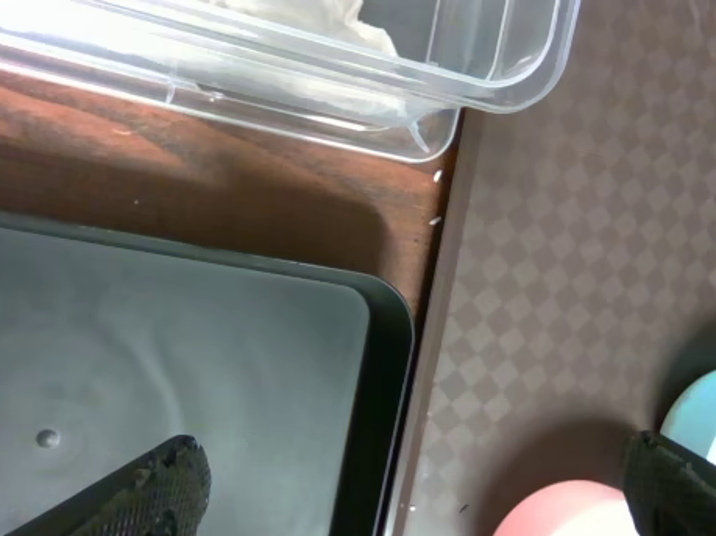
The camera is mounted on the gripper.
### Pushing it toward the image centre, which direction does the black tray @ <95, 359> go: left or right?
right

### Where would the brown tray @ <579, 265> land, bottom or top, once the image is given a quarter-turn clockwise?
bottom

